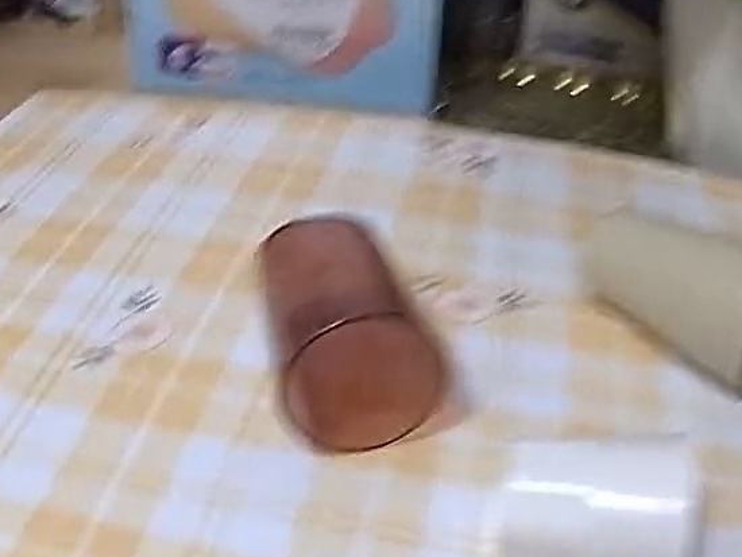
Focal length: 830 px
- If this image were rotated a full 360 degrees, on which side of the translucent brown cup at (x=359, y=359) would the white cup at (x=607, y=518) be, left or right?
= right
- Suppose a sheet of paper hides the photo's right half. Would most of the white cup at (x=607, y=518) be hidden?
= yes
